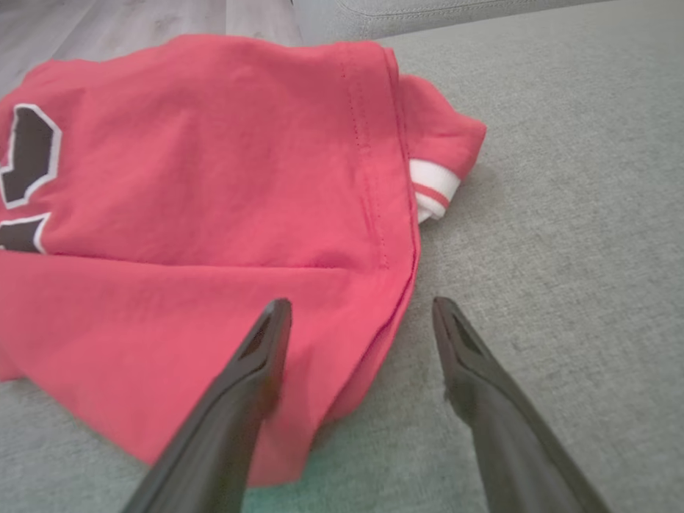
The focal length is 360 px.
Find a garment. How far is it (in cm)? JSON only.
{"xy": [204, 184], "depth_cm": 13.8}
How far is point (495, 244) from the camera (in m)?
0.14
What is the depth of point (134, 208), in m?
0.13
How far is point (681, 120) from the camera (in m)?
0.17
